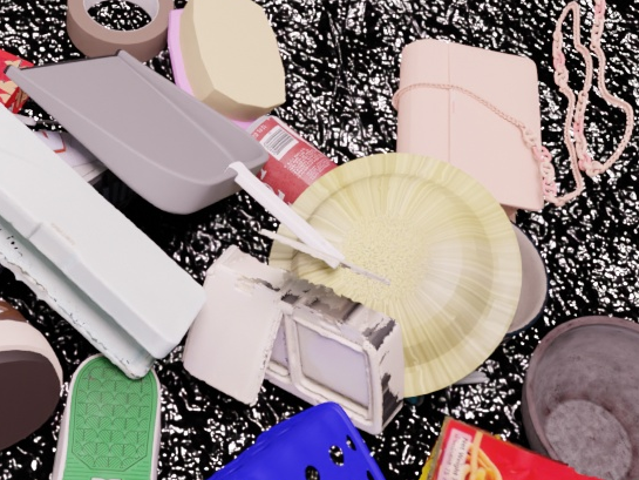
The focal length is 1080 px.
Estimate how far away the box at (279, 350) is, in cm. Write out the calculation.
Edge pixels: (200, 311), (402, 401)
Physical size ≈ 14.5 cm
Size in pixels = √((402 − 200)² + (401 − 311)²) = 221 px
Distance from the camera = focal length × physical size / size in pixels = 1080 × 14.5 / 221 = 70.9 cm
